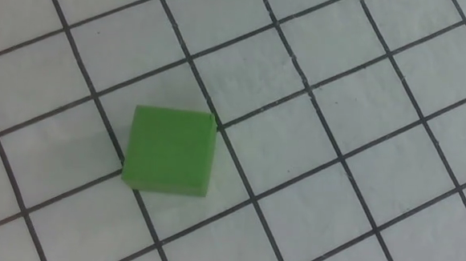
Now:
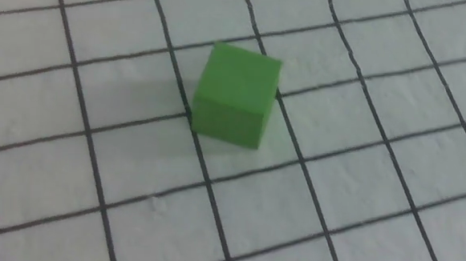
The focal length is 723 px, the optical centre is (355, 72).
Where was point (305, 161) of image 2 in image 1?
[258, 198]
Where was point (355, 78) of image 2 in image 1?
[302, 89]
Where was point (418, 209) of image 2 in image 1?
[380, 228]
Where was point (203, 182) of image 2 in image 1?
[153, 245]
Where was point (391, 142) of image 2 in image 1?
[346, 157]
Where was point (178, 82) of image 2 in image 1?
[109, 133]
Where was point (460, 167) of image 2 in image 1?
[421, 171]
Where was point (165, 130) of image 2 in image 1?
[105, 194]
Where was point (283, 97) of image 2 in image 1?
[226, 127]
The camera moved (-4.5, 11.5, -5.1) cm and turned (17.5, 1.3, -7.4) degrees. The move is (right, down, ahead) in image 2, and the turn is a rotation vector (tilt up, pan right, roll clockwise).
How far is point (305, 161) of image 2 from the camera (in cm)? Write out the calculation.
Match in image 1: (258, 198)
Lens distortion: small
With the camera's turn undone = (258, 198) rotated by (-17.5, -1.3, 7.4) degrees = (197, 430)
Parallax in y = 430 − 161 = 269 px
Pixels from centre = 430 − 72 = 358 px
Depth = (focal length × move down − pixels from centre × move ahead) ÷ parallax = (723 × 11.5 − 358 × (-5.1)) ÷ 269 = (8314.5 − (-1825.8)) ÷ 269 = 10140.3 ÷ 269 = 37.7 cm
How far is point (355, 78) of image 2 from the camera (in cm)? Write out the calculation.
Match in image 1: (302, 89)
Lens distortion: small
With the camera's turn undone = (302, 89) rotated by (-17.5, -1.3, 7.4) degrees = (265, 310)
Parallax in y = 310 − 78 = 232 px
Pixels from centre = 310 − 72 = 238 px
Depth = (focal length × move down − pixels from centre × move ahead) ÷ parallax = (723 × 11.5 − 238 × (-5.1)) ÷ 232 = (8314.5 − (-1213.8)) ÷ 232 = 9528.3 ÷ 232 = 41.1 cm
